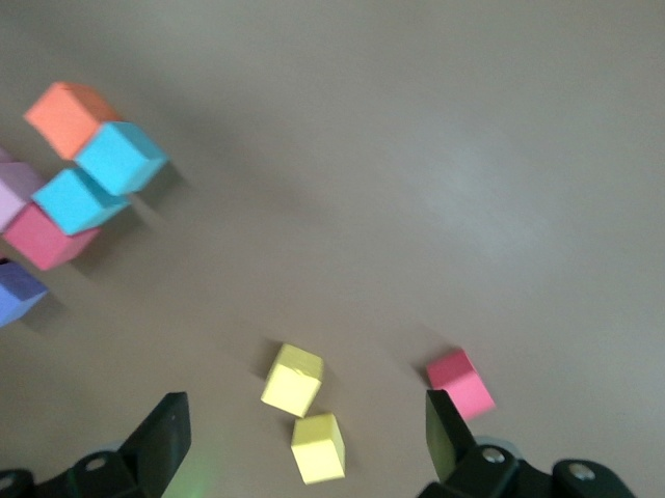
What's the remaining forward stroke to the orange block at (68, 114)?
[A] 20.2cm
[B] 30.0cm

[B] 30.0cm

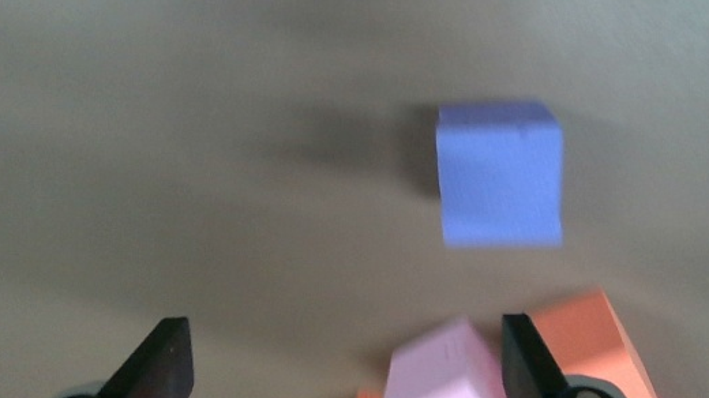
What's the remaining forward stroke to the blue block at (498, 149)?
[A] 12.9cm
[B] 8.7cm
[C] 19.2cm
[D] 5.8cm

[B] 8.7cm

